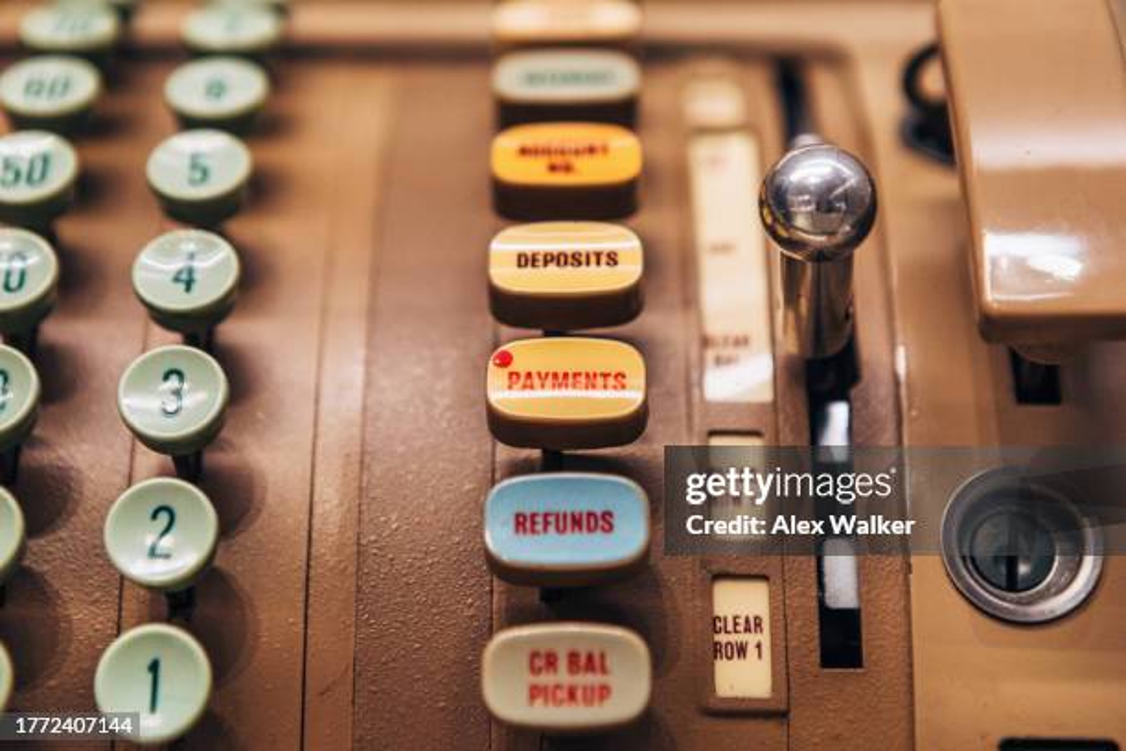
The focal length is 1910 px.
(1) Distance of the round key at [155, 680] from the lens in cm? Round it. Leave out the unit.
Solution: 26
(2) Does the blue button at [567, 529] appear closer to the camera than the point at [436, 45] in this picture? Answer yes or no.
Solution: yes
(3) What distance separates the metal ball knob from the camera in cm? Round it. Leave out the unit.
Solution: 26
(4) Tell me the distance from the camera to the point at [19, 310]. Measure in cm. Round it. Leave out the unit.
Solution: 28
